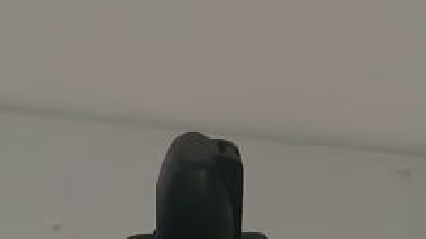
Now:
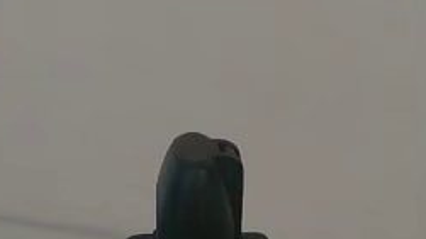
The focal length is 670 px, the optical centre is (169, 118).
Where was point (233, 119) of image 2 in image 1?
out of view
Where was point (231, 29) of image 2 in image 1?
out of view
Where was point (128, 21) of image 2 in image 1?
out of view
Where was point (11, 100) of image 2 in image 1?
out of view
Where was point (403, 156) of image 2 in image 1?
out of view
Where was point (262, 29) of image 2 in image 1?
out of view
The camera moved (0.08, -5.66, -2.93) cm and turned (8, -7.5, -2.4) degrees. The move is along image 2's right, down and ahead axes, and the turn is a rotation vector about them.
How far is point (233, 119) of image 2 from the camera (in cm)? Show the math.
Match in image 1: out of view, so can't triangulate
Estimated depth ≈ 60.8 cm
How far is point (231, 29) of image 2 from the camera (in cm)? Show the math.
Match in image 1: out of view, so can't triangulate
Estimated depth ≈ 57.6 cm
